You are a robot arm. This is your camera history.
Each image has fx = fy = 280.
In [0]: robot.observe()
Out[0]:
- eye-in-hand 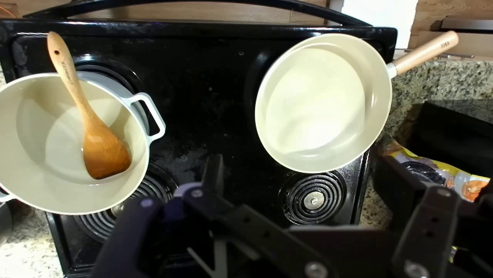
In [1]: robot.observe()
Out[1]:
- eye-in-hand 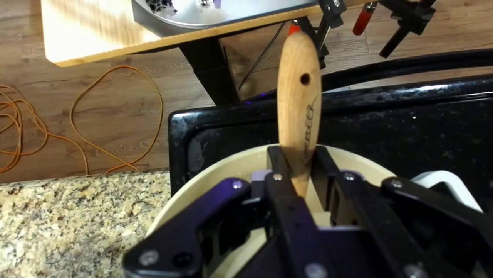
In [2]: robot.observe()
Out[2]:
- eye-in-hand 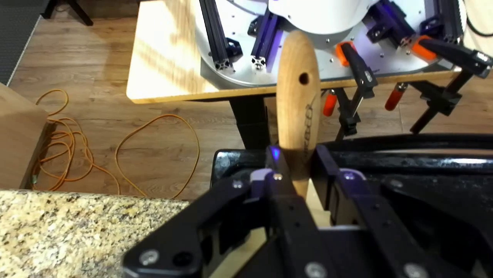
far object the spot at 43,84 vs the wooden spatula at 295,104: the spot at 43,84
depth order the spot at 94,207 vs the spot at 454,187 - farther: the spot at 94,207
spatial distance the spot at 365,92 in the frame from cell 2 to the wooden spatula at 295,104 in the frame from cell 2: 12.0 inches
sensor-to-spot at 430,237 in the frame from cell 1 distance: 4.2 inches
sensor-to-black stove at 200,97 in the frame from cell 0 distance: 22.8 inches
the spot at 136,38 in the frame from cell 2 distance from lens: 21.3 inches
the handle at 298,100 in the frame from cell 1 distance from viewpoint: 6.0 inches
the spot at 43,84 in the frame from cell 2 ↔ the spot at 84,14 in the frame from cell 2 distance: 20.9 inches
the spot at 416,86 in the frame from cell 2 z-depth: 20.1 inches
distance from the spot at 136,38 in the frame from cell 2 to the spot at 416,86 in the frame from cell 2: 20.8 inches
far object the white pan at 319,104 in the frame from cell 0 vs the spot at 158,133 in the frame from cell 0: the white pan at 319,104 in the frame from cell 0
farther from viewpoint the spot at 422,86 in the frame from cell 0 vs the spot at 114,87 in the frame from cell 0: the spot at 422,86 in the frame from cell 0
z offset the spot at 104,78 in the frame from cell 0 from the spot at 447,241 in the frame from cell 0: 16.2 inches
